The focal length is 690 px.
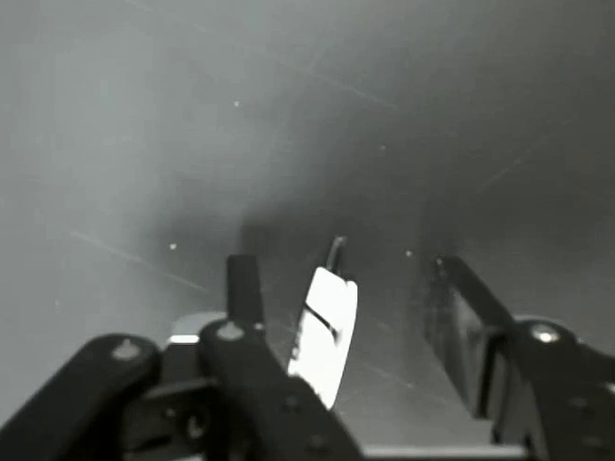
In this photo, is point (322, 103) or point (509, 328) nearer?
point (509, 328)

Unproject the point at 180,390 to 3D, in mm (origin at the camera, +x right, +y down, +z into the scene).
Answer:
(-22, 27, 115)

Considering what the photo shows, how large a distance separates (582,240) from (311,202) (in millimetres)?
73

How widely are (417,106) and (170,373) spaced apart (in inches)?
4.08

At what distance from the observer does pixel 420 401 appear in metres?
0.203

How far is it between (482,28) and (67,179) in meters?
0.118

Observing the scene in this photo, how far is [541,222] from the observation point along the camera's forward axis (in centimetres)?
19.4

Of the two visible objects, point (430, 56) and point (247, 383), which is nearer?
point (247, 383)

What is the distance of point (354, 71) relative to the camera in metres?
0.185

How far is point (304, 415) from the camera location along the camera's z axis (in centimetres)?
9.6

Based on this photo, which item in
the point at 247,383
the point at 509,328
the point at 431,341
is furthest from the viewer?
the point at 431,341

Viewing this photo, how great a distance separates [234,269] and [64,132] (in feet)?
0.229

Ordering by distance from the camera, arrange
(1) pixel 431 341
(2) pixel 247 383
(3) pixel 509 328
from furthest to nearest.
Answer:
(1) pixel 431 341 → (3) pixel 509 328 → (2) pixel 247 383

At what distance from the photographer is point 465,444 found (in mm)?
206

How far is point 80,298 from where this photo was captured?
19.4cm

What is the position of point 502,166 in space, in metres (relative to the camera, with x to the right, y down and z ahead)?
(0.051, -0.017, 0.191)

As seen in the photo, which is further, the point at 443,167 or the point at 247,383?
the point at 443,167

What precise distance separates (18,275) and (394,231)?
0.108m

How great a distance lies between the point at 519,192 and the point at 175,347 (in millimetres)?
108

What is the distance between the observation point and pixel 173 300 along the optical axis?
195 mm

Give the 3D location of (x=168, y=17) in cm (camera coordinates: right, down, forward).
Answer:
(-3.7, -5.7, 18.1)

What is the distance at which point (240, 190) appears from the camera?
190mm

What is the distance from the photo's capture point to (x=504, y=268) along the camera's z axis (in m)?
0.196
